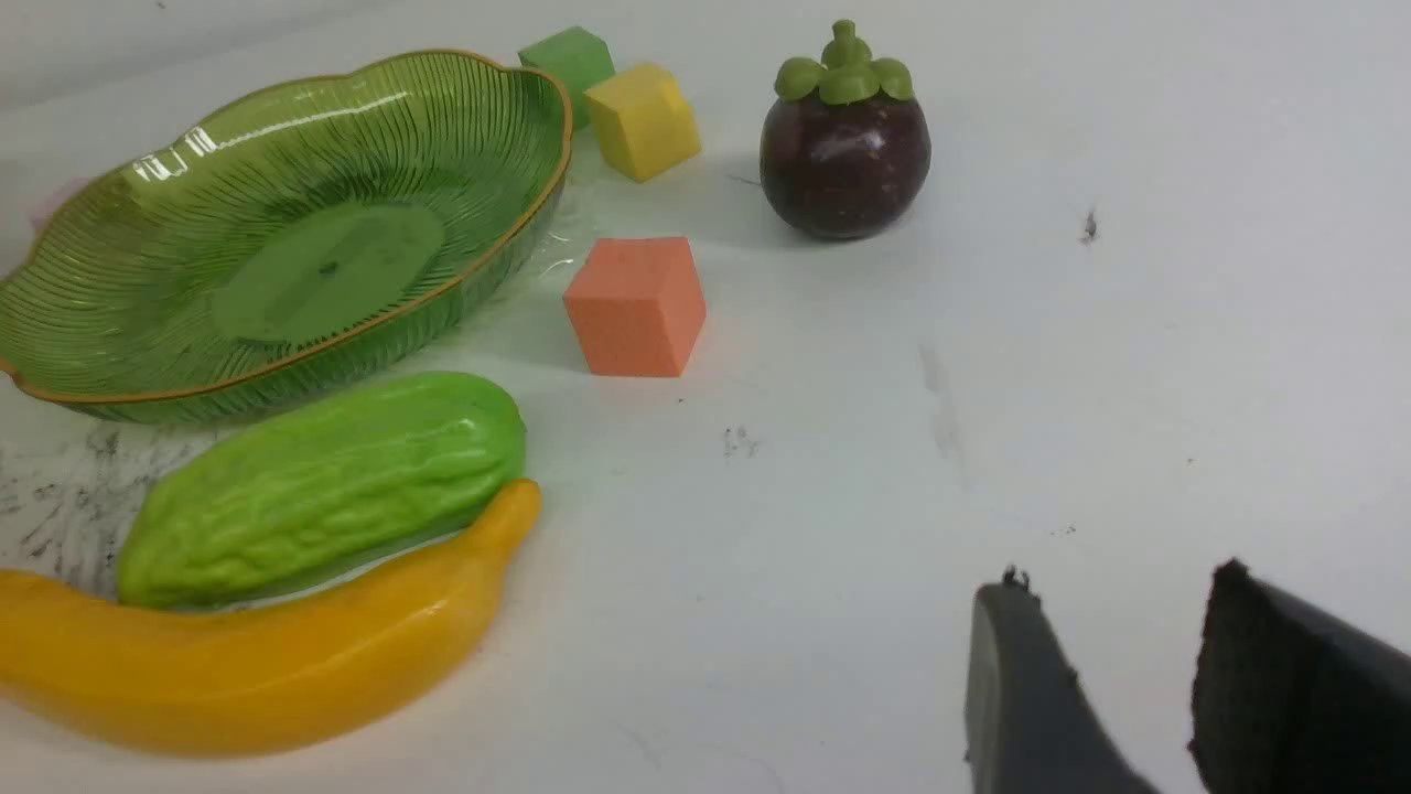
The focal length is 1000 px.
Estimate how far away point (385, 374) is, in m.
0.385
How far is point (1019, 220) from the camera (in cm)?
37.3
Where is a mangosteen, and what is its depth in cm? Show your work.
Position in the image: (844, 154)
Endpoints: (780, 217), (903, 64)
Size in the image = sqrt((903 - 780)^2 + (217 - 64)^2) = 196 px
Actual size: about 6.9 cm
Distance from the camera = focal length * actual size / size in the image = 1000 * 6.9 / 196 = 35.2 cm
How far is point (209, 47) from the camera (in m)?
0.701
